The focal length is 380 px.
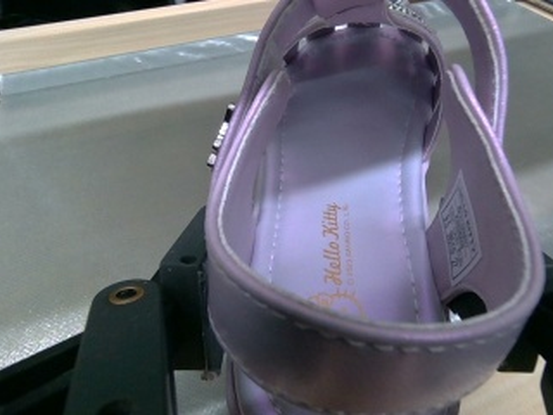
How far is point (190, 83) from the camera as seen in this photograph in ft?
0.870

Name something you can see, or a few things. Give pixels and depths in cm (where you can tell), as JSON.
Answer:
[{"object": "sandal", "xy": [349, 215]}, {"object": "grey shelf mat", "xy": [82, 192], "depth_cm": 20.0}]

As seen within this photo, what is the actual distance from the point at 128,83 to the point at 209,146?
99 mm

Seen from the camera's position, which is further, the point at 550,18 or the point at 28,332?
the point at 550,18

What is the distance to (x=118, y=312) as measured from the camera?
0.067 metres

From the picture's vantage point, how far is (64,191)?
20.1cm

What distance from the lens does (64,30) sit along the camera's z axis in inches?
13.53

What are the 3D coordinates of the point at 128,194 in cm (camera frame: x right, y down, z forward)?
(-7.4, -0.6, 19.6)

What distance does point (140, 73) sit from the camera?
0.917 feet

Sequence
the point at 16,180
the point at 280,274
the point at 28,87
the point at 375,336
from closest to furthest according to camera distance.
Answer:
1. the point at 375,336
2. the point at 280,274
3. the point at 16,180
4. the point at 28,87

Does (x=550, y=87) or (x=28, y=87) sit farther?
(x=28, y=87)

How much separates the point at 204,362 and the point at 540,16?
1.269 feet

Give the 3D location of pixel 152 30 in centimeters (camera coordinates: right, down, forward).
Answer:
(-10.6, -15.3, 33.4)

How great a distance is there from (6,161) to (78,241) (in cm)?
8.4

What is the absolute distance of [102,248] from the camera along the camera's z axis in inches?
6.87

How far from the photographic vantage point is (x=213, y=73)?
0.273m

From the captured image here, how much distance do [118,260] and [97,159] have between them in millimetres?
75

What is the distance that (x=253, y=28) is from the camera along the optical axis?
32.5 centimetres
